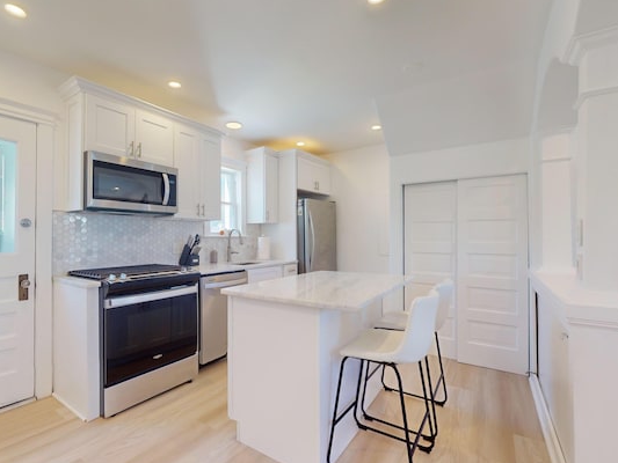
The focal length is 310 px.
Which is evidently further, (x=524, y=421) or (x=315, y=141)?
(x=315, y=141)

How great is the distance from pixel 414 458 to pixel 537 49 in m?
2.75

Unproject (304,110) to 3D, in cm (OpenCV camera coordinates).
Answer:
(-4, -127, 320)

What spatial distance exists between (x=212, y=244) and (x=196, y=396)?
180 centimetres

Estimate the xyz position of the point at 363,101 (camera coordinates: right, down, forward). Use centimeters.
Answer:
(55, -128, 297)

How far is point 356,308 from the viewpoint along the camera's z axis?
1.39 m

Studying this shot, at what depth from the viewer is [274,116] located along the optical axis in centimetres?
336

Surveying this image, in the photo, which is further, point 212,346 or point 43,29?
point 212,346

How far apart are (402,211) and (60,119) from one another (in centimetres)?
318

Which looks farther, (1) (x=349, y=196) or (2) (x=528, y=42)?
(1) (x=349, y=196)

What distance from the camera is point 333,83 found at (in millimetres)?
2637

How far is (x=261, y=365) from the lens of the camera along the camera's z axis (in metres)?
1.76

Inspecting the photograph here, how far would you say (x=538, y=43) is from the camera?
1.96 metres

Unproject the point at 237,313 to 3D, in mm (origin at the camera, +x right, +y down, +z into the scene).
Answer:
(-427, 495, 1885)

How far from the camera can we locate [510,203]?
275 centimetres

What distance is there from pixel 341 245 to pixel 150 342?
2.90m

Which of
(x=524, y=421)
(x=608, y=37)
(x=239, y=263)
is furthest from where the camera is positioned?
(x=239, y=263)

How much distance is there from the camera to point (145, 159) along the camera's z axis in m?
2.81

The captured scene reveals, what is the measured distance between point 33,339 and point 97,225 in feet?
3.14

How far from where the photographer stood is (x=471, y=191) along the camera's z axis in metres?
2.93

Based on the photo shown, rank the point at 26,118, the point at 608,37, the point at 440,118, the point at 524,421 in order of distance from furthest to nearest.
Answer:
the point at 440,118
the point at 26,118
the point at 524,421
the point at 608,37

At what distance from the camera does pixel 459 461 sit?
1.61m

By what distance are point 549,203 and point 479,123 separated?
96 centimetres
